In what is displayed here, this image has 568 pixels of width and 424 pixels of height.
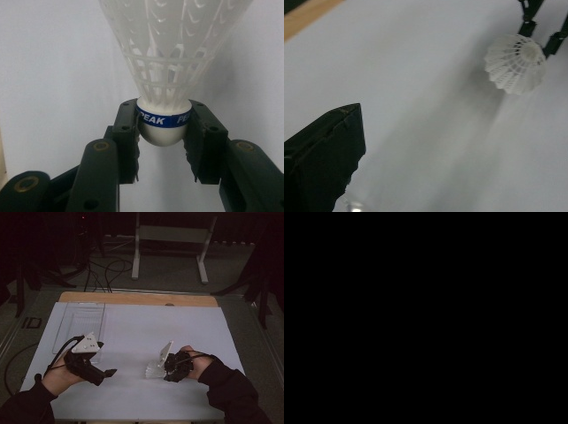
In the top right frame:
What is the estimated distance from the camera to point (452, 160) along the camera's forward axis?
0.258 meters

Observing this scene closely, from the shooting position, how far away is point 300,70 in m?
0.357

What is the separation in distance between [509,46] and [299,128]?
28.5 cm

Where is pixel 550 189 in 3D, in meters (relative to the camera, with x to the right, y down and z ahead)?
(0.139, 0.094, 0.230)

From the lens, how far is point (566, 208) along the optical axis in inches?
8.60

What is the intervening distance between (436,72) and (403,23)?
0.131 m

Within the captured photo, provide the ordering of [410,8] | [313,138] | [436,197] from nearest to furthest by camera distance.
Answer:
1. [313,138]
2. [436,197]
3. [410,8]

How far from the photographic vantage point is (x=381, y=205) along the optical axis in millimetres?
240

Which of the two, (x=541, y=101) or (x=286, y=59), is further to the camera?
(x=286, y=59)

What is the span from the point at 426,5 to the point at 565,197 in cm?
38.7

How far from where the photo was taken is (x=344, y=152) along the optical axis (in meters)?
0.080

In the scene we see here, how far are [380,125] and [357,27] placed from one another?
0.208 m

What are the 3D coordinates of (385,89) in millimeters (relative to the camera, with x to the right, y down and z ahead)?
(-57, -24, 322)

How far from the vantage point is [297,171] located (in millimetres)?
59

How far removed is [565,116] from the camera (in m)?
0.275

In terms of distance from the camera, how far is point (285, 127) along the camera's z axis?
0.304 meters

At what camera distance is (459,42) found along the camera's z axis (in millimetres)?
363

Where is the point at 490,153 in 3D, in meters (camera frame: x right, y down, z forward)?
(0.078, 0.058, 0.258)

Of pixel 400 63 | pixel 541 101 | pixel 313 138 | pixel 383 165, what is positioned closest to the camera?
pixel 313 138

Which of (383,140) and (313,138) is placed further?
(383,140)

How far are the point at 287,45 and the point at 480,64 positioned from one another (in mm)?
325

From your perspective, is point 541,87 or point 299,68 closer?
point 541,87

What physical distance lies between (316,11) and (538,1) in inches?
16.75
